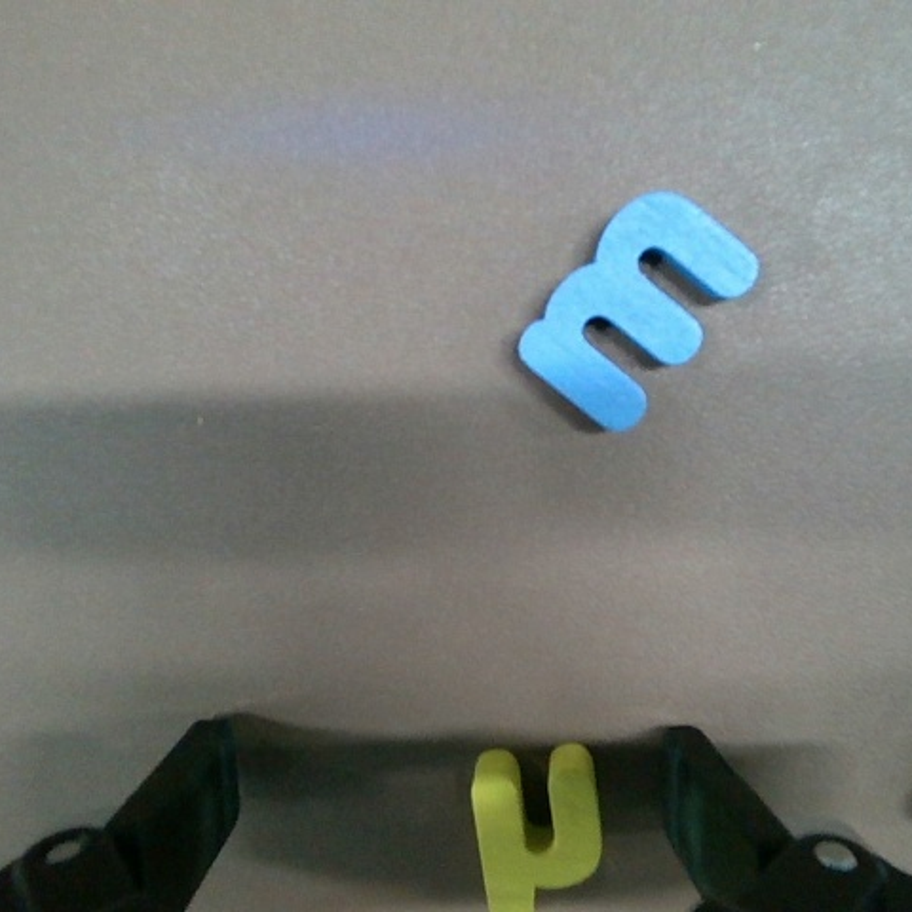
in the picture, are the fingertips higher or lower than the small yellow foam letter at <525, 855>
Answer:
Higher.
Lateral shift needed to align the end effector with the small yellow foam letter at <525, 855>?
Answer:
1.5 cm to the right.
